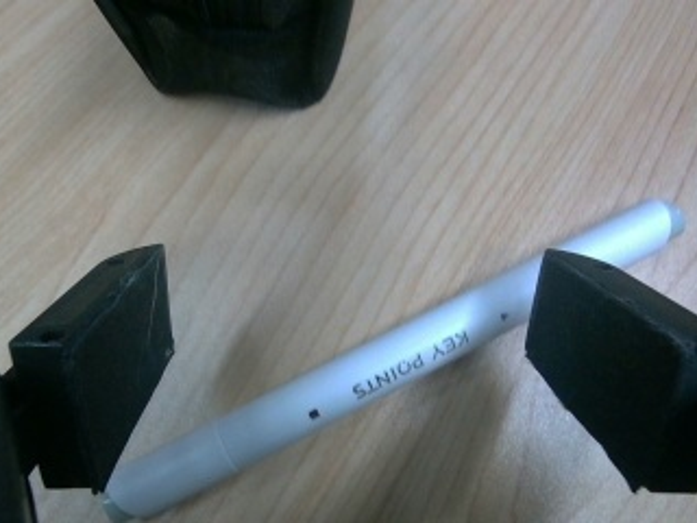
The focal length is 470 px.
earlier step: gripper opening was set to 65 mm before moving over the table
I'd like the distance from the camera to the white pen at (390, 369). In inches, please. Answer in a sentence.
Along the camera's viewing axis, the white pen at (390, 369) is 4.2 inches out.
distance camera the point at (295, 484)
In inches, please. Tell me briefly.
The point at (295, 484) is at a depth of 4.2 inches.
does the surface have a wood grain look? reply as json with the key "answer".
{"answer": "yes"}
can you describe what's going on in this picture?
a pale, slim marker or pen is lying diagonally on a light wood-grain surface. black gripper fingers come in from the left and right, and another dark object sits at the top edge.
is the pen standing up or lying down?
lying down
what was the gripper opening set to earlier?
it was set to 65 mm.
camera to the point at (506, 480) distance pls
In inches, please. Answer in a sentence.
The camera is separated from the point at (506, 480) by 4.3 inches.
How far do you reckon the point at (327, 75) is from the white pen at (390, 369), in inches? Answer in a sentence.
Measured in 3D, the distance from the point at (327, 75) to the white pen at (390, 369) is 3.3 inches.
